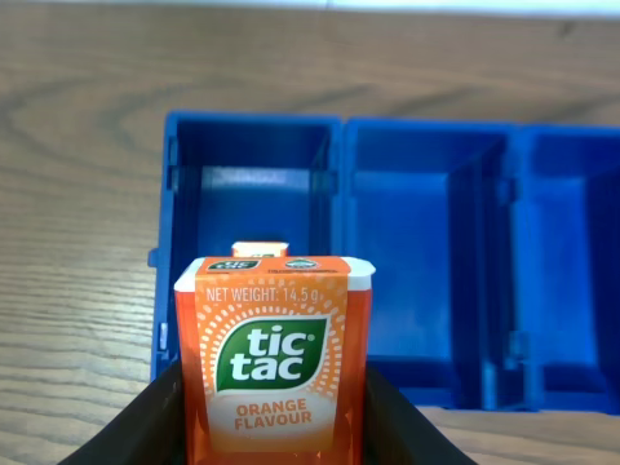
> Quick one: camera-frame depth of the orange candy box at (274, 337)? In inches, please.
approx. 3.1 in
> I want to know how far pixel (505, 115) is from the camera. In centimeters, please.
approx. 33.9 cm
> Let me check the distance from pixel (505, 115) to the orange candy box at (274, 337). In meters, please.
approx. 0.323 m
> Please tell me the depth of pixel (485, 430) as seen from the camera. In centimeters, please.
approx. 30.1 cm
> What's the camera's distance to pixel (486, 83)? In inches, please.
approx. 13.5 in
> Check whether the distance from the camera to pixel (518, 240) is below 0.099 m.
no
